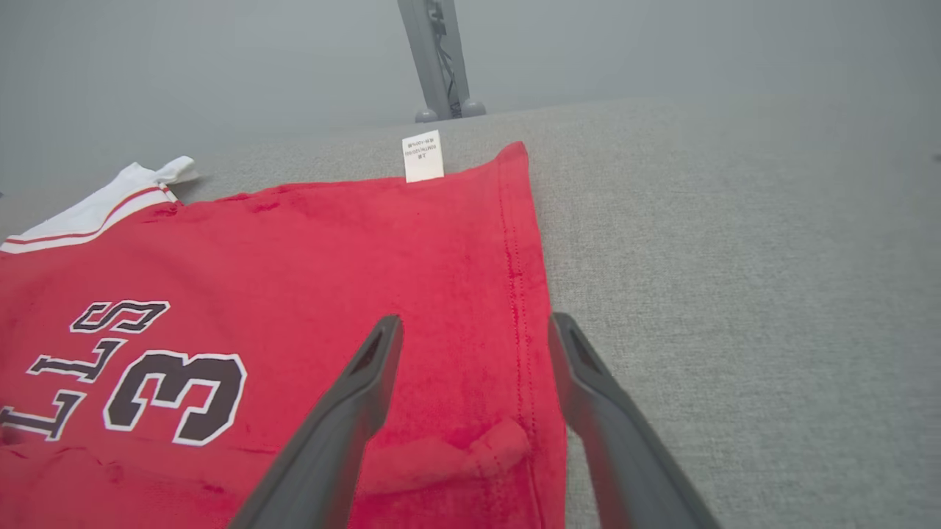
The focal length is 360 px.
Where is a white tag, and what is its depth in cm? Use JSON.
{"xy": [420, 145], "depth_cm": 23.1}
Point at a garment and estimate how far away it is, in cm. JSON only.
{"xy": [191, 313], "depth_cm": 19.1}
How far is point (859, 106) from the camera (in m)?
0.25
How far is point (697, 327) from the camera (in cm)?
15.2
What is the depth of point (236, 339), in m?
0.17
